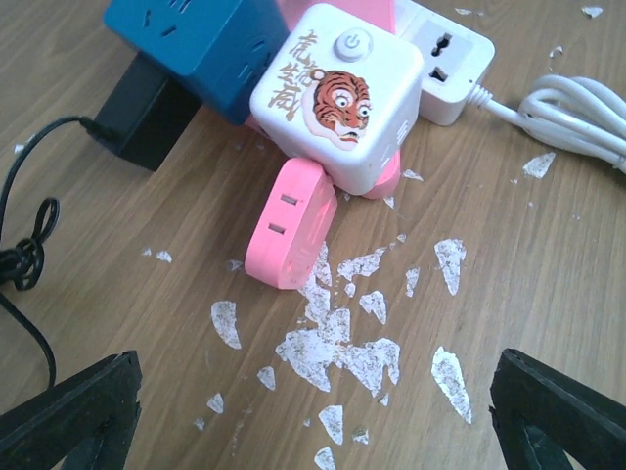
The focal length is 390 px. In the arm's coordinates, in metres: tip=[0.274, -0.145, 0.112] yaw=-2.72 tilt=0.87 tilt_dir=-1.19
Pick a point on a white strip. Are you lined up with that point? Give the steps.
White strip: pixel (450, 59)
Going straight down, the gripper lands at: (306, 395)
Offset right in the picture ≈ 0.091 m
Offset up in the picture ≈ 0.191 m
Picture right, in the arm's axes = (cos(yaw), sin(yaw)) = (cos(-2.72), sin(-2.72)) = (-0.912, -0.409)
Picture up, in the arm's axes = (-sin(yaw), cos(yaw)) = (0.409, -0.912)
Move = offset right · picture right + offset up · picture up = 0.091 · (-0.912, -0.409) + 0.191 · (0.409, -0.912) = (-0.005, -0.211) m
Goal = tip + move = (0.274, -0.145) + (-0.005, -0.211) = (0.269, -0.356) m
Length of the move = √((-0.005)² + (-0.211)²) = 0.211 m
Lined up (within 0.02 m)? 0.211 ≥ 0.02, so no
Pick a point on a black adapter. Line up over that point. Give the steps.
Black adapter: pixel (142, 121)
Going straight down, the gripper lands at: (306, 395)
Offset right in the picture ≈ -0.082 m
Offset up in the picture ≈ 0.125 m
Picture right, in the arm's axes = (cos(yaw), sin(yaw)) = (cos(-2.72), sin(-2.72)) = (-0.912, -0.409)
Picture up, in the arm's axes = (-sin(yaw), cos(yaw)) = (0.409, -0.912)
Move = offset right · picture right + offset up · picture up = -0.082 · (-0.912, -0.409) + 0.125 · (0.409, -0.912) = (0.126, -0.080) m
Goal = tip + move = (0.274, -0.145) + (0.126, -0.080) = (0.400, -0.225) m
Length of the move = √(0.126² + (-0.080)²) = 0.149 m
Lined up before the move (within 0.02 m)? 0.149 ≥ 0.02, so no
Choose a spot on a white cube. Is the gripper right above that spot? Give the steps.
White cube: pixel (337, 93)
Going straight down, the gripper lands at: (306, 395)
Offset right in the picture ≈ 0.011 m
Offset up in the picture ≈ 0.106 m
Picture right, in the arm's axes = (cos(yaw), sin(yaw)) = (cos(-2.72), sin(-2.72)) = (-0.912, -0.409)
Picture up, in the arm's axes = (-sin(yaw), cos(yaw)) = (0.409, -0.912)
Move = offset right · picture right + offset up · picture up = 0.011 · (-0.912, -0.409) + 0.106 · (0.409, -0.912) = (0.033, -0.101) m
Goal = tip + move = (0.274, -0.145) + (0.033, -0.101) = (0.307, -0.246) m
Length of the move = √(0.033² + (-0.101)²) = 0.106 m
Lined up (within 0.02 m)? 0.106 ≥ 0.02, so no
